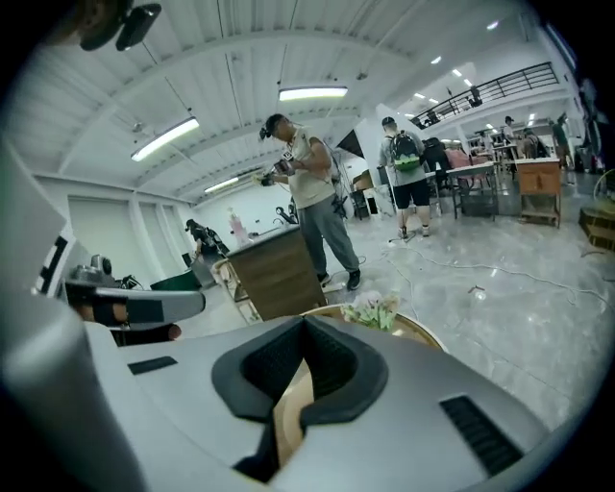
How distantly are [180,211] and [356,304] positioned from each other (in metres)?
5.56

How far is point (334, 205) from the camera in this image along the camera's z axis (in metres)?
1.19

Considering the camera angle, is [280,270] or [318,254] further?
[318,254]

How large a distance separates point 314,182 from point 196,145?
2.93 m

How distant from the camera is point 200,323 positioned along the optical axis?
1.58 m

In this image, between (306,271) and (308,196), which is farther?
(308,196)

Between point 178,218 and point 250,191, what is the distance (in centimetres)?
264.1

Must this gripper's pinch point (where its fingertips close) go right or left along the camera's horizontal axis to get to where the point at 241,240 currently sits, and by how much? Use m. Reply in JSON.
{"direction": "left", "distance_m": 0.396}

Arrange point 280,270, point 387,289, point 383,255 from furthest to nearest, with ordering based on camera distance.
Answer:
point 383,255, point 387,289, point 280,270

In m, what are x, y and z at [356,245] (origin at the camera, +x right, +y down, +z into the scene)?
(0.833, 0.053, 2.292)

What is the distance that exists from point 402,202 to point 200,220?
6.14 meters

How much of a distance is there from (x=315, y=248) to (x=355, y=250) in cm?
94.7

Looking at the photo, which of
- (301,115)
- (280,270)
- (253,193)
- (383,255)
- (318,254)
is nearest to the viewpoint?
(280,270)

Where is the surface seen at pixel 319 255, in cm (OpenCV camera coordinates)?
(14.8, 13.1, 146.6)

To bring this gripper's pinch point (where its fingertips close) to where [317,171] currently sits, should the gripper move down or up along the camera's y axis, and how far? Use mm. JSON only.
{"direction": "up", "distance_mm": 588}

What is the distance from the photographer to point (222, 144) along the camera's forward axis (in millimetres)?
2412

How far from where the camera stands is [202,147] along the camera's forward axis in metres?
2.25

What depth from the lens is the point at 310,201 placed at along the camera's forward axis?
3.908 ft

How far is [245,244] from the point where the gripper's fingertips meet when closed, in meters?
0.87

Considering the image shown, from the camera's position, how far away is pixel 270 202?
5.21 m

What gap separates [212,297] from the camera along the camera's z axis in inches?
91.79

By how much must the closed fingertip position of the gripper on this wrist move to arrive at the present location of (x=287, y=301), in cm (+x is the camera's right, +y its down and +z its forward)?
(-10.9, 34.6, 83.0)

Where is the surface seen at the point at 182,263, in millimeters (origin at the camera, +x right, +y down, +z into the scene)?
(-3477, 610, 3372)

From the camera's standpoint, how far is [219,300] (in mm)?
2108

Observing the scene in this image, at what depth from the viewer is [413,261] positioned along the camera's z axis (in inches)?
50.65

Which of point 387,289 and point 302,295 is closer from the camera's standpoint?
point 302,295

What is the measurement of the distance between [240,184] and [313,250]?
460.9 cm
